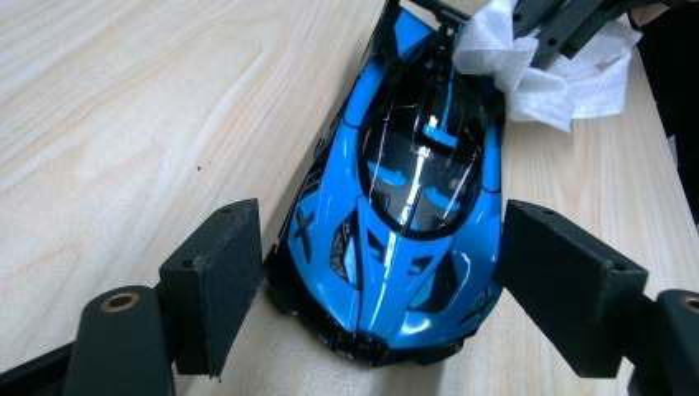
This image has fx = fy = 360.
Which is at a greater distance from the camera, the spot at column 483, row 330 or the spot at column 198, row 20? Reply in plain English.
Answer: Between the spot at column 483, row 330 and the spot at column 198, row 20, the greater distance from the camera belongs to the spot at column 198, row 20.
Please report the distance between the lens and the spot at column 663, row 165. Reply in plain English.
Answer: The estimated depth of the spot at column 663, row 165 from the camera is 19.7 centimetres.
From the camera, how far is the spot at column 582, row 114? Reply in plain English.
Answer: The image puts the spot at column 582, row 114 at a depth of 15.1 centimetres.
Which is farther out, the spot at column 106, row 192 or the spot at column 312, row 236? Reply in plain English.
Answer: Of the spot at column 106, row 192 and the spot at column 312, row 236, the one with the larger depth is the spot at column 106, row 192.
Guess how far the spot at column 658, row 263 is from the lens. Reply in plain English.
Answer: The z-distance from the camera to the spot at column 658, row 263 is 15.6 centimetres.
